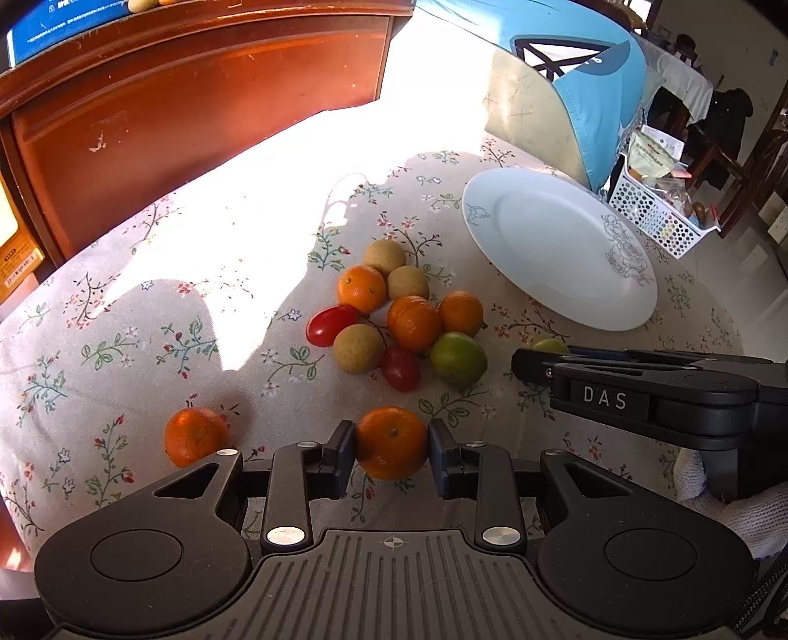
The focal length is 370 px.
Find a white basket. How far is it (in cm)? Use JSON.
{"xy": [633, 198], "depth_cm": 99.8}
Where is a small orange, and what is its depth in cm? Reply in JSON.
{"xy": [389, 434], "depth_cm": 13.7}
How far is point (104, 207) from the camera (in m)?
0.221
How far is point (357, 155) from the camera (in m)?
0.333
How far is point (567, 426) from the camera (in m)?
0.203
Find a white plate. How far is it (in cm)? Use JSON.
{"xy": [565, 247], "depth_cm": 29.8}
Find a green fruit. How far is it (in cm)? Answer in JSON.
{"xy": [458, 358], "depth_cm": 19.0}
